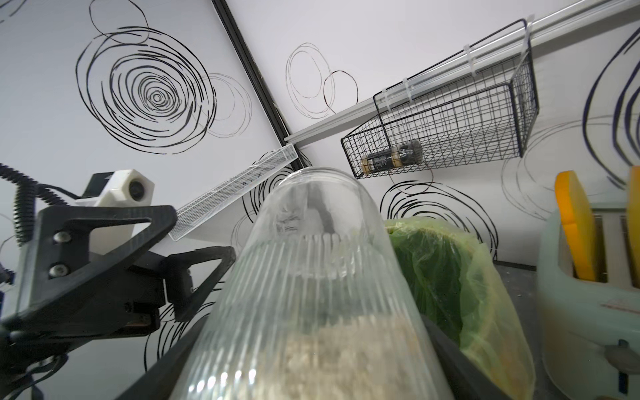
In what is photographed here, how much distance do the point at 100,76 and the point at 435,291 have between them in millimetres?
850

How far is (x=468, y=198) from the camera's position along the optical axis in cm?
53.2

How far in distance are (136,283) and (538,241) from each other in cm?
68.6

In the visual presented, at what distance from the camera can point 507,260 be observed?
52.8 cm

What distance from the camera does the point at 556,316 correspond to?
26.0 cm

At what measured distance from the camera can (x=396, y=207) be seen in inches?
27.50

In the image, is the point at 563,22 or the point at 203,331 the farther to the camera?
the point at 563,22

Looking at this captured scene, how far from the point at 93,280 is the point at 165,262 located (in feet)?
0.367

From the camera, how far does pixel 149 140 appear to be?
614 millimetres

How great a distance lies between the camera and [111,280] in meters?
0.140

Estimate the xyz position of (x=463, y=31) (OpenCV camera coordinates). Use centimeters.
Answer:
(25.9, -27.0, 38.4)

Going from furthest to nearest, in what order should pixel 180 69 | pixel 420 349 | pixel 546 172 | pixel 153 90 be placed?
pixel 180 69 > pixel 153 90 > pixel 546 172 > pixel 420 349

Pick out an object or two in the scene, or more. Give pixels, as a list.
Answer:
- oatmeal [328,360]

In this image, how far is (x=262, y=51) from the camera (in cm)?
73.4

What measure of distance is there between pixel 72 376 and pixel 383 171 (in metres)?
0.821

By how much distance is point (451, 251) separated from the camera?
270mm

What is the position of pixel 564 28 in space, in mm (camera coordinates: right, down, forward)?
(327, -207, 290)

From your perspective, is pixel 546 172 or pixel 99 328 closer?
pixel 99 328
